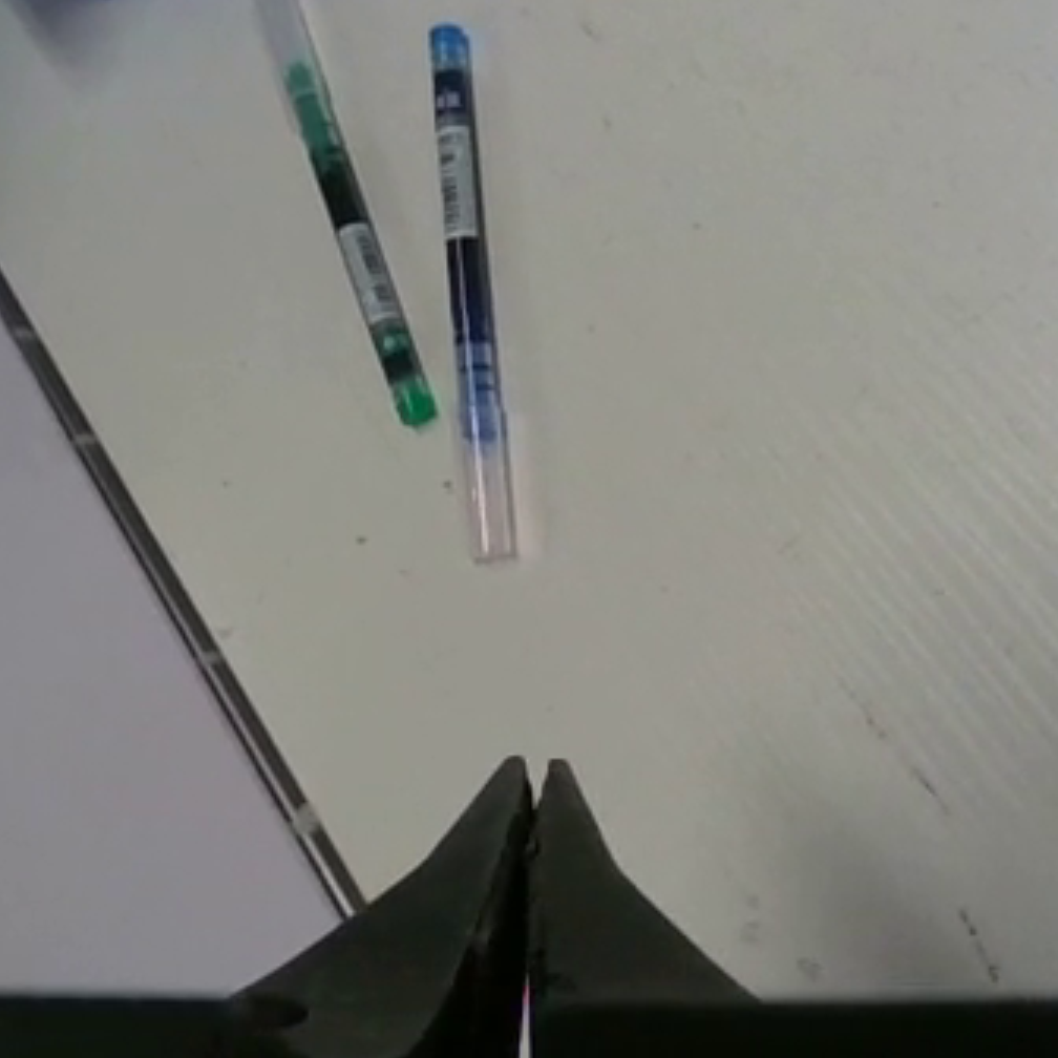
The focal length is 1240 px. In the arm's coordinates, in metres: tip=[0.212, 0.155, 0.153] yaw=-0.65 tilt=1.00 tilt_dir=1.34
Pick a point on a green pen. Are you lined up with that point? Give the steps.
Green pen: pixel (303, 80)
Going straight down, the gripper lands at: (908, 724)
Error right in the image ~ -0.175 m
Error up in the image ~ 0.179 m
Image right, in the arm's axes = (cos(yaw), sin(yaw)) = (cos(-0.65), sin(-0.65)) = (0.796, -0.605)
Image up, in the arm's axes = (-sin(yaw), cos(yaw)) = (0.605, 0.796)
Move = error right * image right + error up * image up = -0.175 * (0.796, -0.605) + 0.179 * (0.605, 0.796) = (-0.031, 0.248) m
Goal = tip + move = (0.212, 0.155) + (-0.031, 0.248) = (0.181, 0.403) m
Distance to move = sqrt((-0.031)**2 + 0.248**2) = 0.250 m
Lined up (within 0.02 m)? 0.250 >= 0.02, so no
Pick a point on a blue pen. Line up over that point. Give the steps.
Blue pen: pixel (483, 426)
Going straight down, the gripper lands at: (908, 724)
Error right in the image ~ -0.110 m
Error up in the image ~ 0.074 m
Image right, in the arm's axes = (cos(yaw), sin(yaw)) = (cos(-0.65), sin(-0.65)) = (0.796, -0.605)
Image up, in the arm's axes = (-sin(yaw), cos(yaw)) = (0.605, 0.796)
Move = error right * image right + error up * image up = -0.110 * (0.796, -0.605) + 0.074 * (0.605, 0.796) = (-0.043, 0.125) m
Goal = tip + move = (0.212, 0.155) + (-0.043, 0.125) = (0.169, 0.280) m
Distance to move = sqrt((-0.043)**2 + 0.125**2) = 0.132 m
Lined up to begin with (within 0.02 m)? 0.132 >= 0.02, so no
